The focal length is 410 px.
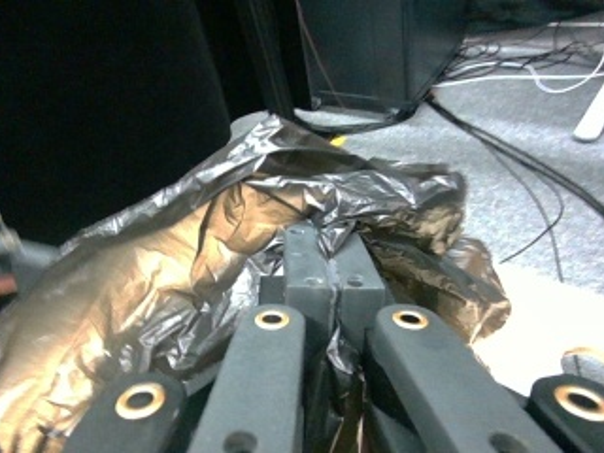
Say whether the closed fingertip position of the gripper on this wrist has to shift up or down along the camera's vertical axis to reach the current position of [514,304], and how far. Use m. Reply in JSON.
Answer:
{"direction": "down", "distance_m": 0.077}

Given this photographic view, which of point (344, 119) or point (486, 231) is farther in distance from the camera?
point (344, 119)

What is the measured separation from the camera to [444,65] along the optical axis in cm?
194.6

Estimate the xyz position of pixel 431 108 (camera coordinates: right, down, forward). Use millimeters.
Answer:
(572, -525, 1850)

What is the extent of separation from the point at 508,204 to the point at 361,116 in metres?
0.78

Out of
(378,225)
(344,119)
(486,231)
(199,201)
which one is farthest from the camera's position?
(344,119)

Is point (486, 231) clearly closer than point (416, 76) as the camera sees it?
Yes

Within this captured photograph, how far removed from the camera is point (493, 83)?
73.86 inches

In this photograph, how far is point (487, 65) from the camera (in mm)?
1986

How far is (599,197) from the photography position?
4.352 feet

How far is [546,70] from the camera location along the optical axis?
1.86 metres

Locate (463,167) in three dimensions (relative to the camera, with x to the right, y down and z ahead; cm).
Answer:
(59.6, -22.1, 154.9)

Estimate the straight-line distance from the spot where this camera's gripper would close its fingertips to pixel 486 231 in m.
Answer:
1.34

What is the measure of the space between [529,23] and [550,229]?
3.904ft

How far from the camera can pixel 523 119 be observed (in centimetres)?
166.0

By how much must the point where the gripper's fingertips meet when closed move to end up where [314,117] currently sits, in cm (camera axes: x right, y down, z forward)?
(5.2, -51.2, 180.3)

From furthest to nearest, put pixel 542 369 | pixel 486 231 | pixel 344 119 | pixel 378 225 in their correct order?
pixel 344 119, pixel 486 231, pixel 542 369, pixel 378 225

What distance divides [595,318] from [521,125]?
143.1 centimetres

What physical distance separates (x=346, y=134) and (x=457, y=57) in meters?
0.76

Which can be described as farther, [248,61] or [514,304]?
[248,61]

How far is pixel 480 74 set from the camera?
195.4 centimetres

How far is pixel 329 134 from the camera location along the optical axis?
1.84m

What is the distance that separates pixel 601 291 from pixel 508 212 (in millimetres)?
348

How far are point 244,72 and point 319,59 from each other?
330 mm

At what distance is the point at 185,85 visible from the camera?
1.30 m

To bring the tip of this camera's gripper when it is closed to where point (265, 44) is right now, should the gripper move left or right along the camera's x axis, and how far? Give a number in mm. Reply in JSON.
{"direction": "left", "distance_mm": 140}

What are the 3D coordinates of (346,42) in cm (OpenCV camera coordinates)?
(17.4, -72.8, 162.8)
